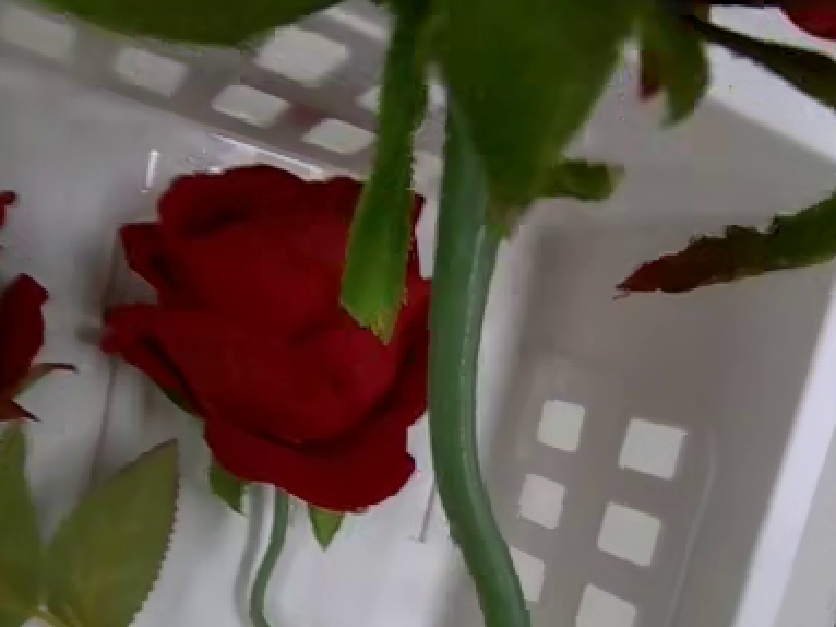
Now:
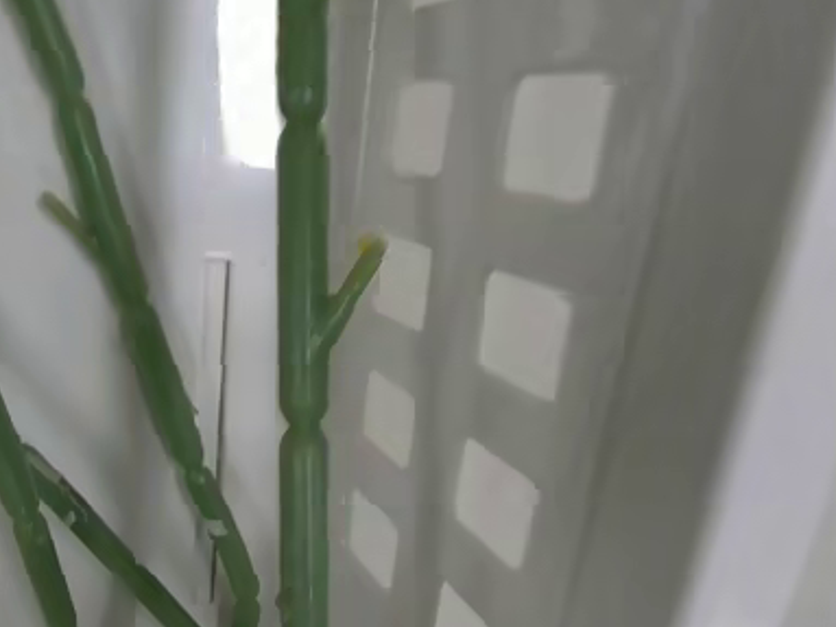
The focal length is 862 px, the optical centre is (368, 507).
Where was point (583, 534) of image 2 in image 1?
out of view
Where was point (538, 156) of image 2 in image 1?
out of view
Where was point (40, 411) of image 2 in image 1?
out of view
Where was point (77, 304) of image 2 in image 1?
out of view
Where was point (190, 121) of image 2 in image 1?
out of view
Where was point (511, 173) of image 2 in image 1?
out of view
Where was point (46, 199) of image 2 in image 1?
out of view
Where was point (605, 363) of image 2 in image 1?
out of view
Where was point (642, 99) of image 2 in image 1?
out of view
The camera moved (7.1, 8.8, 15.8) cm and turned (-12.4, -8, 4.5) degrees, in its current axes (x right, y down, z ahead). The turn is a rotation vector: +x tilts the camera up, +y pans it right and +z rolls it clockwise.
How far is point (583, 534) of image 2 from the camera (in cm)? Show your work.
In image 1: out of view, so can't triangulate
Depth by eye ≈ 10.6 cm
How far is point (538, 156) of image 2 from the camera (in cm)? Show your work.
In image 1: out of view, so can't triangulate
Depth by eye ≈ 10.9 cm
